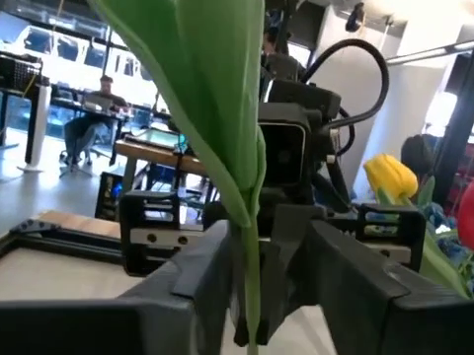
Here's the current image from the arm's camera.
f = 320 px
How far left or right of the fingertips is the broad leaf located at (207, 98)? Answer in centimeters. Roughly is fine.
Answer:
2 centimeters to the left
